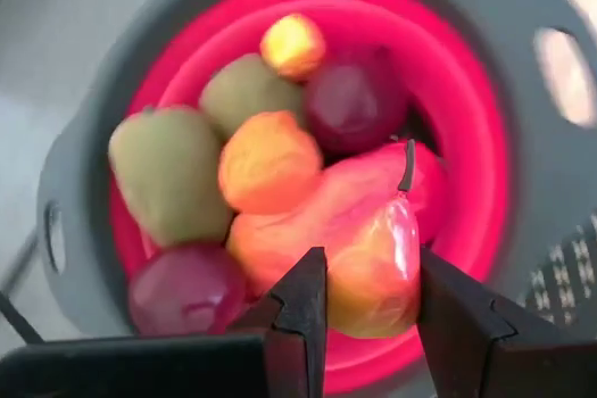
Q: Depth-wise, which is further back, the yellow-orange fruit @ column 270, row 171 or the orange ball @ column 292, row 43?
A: the orange ball
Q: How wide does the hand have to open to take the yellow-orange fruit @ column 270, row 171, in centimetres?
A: roughly 4 cm
